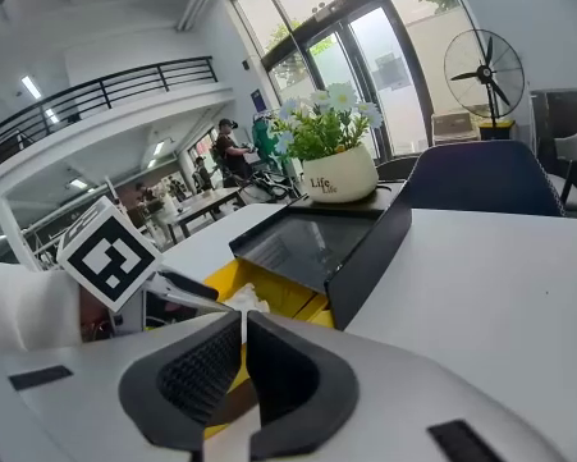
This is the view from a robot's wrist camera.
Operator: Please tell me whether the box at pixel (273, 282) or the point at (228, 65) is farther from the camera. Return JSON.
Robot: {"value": "point at (228, 65)"}
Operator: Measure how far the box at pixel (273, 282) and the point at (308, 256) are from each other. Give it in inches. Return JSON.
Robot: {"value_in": 3.8}
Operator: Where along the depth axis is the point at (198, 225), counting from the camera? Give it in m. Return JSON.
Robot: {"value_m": 3.818}
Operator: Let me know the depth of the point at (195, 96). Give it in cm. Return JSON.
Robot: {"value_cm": 320.0}
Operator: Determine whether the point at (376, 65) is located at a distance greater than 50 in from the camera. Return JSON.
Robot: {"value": true}
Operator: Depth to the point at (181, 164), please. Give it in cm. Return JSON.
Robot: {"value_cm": 494.4}
